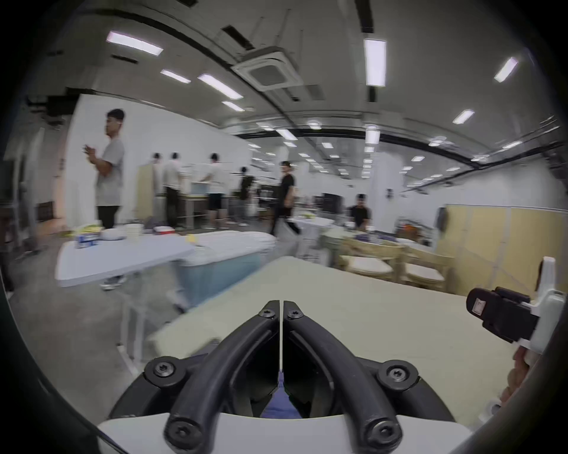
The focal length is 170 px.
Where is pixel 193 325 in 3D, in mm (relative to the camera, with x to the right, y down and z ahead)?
(-361, 390, 534)

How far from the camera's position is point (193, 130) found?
4.123 meters

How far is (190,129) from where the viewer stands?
13.176ft

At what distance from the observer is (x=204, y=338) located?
48.8cm

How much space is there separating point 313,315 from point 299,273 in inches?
16.30

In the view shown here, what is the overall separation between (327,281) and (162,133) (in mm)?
5109

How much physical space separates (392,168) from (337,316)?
6.910 m

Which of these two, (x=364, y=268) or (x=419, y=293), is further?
(x=364, y=268)

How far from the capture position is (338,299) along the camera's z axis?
2.760 feet

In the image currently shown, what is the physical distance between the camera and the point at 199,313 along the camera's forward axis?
611mm

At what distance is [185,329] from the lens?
1.650 ft

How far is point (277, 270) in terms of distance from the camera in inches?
43.78

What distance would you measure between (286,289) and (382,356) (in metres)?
0.598

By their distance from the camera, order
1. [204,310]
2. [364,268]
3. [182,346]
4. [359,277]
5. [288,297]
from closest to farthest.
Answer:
[182,346] < [204,310] < [288,297] < [359,277] < [364,268]

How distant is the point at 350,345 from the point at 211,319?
0.571 meters

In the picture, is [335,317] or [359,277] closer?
[335,317]

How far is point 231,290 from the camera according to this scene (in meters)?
0.821

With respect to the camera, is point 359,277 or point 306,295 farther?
point 359,277

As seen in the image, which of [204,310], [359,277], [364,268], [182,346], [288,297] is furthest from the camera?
[364,268]

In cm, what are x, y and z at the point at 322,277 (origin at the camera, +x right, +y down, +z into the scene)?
(25.7, 33.3, 108.3)

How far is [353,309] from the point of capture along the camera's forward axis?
753mm

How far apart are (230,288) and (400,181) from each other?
276.66 inches

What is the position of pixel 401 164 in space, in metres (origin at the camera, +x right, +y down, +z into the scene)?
(4.647, -2.516, 5.309)
